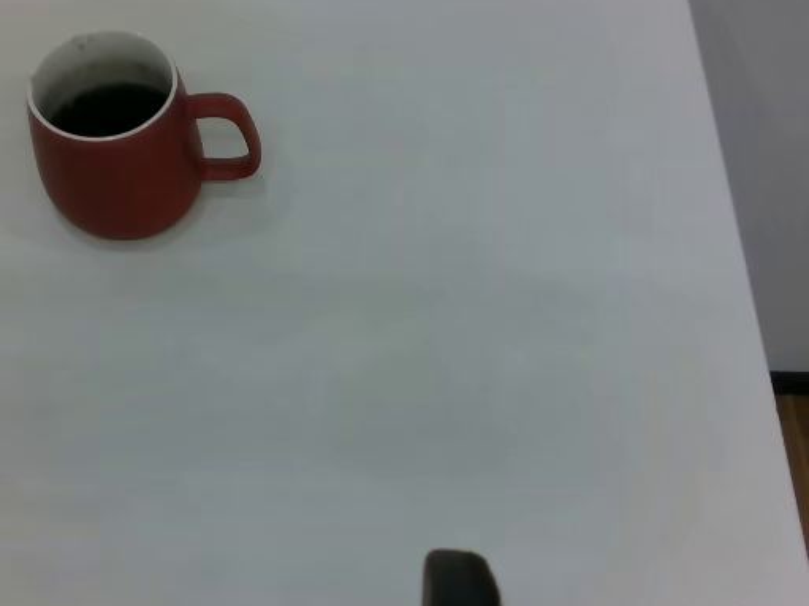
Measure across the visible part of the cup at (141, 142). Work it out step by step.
Physical size ≈ 11.5 cm
Opposite edges: (73, 36), (186, 212)
Apparent size = √((186 - 73)² + (212 - 36)²) = 209 px
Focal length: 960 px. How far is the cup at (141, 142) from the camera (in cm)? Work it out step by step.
Distance from the camera = focal length · physical size / apparent size = 960 · 11.5 / 209 = 52.8 cm
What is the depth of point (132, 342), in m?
0.54
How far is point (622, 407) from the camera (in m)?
0.53
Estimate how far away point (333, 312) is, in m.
0.55
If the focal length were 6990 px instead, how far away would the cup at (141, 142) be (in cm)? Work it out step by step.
Distance from the camera = focal length · physical size / apparent size = 6990 · 11.5 / 209 = 384.6 cm
